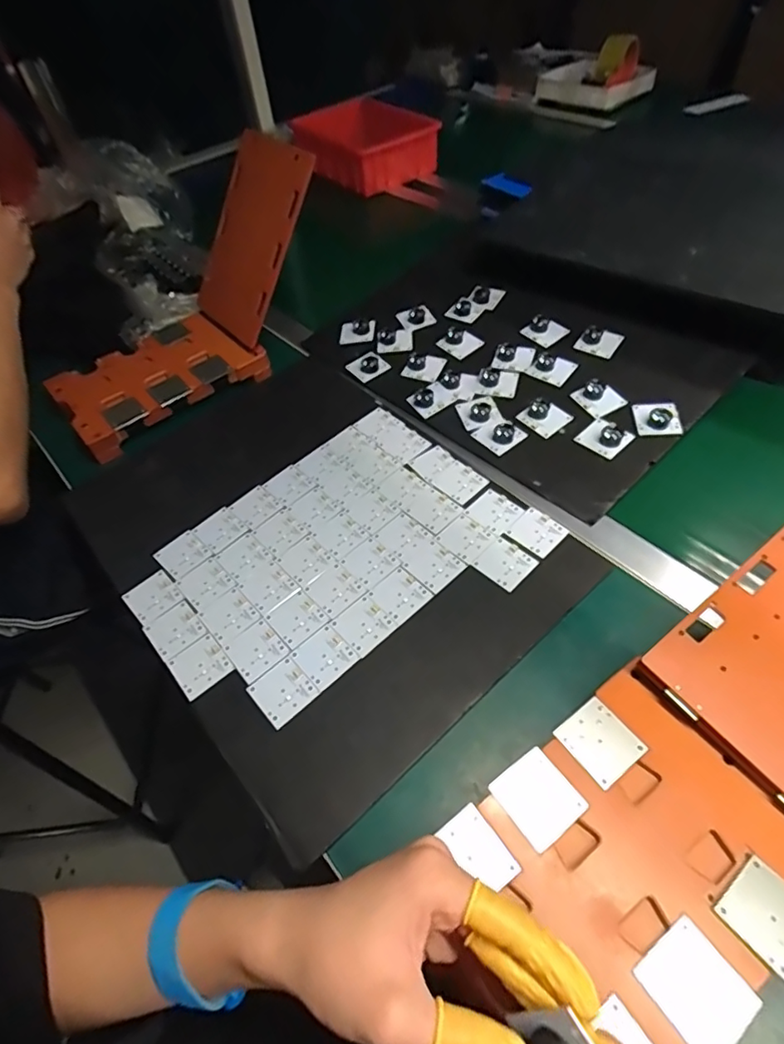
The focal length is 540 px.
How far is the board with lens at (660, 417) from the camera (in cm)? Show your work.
Endpoints: (634, 422), (680, 420)
True span ≈ 5.2 cm
Span in pixels = √((680 - 634)² + (422 - 420)²) = 46 px
Depth = focal length × true span / span in pixels = 540 × 5.2 / 46 = 61.0 cm
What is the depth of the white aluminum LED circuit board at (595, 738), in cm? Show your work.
Endpoints: (574, 713), (628, 770)
True span ≈ 5.6 cm
Span in pixels = √((628 - 574)² + (770 - 713)²) = 79 px
Depth = focal length × true span / span in pixels = 540 × 5.6 / 79 = 38.3 cm
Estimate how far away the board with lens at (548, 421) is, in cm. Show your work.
Endpoints: (526, 406), (562, 430)
True span ≈ 4.9 cm
Span in pixels = √((562 - 526)² + (430 - 406)²) = 43 px
Depth = focal length × true span / span in pixels = 540 × 4.9 / 43 = 61.5 cm
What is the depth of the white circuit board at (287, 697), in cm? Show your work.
Endpoints: (260, 710), (307, 675)
True span ≈ 4.9 cm
Span in pixels = √((307 - 260)² + (710 - 675)²) = 59 px
Depth = focal length × true span / span in pixels = 540 × 4.9 / 59 = 44.8 cm
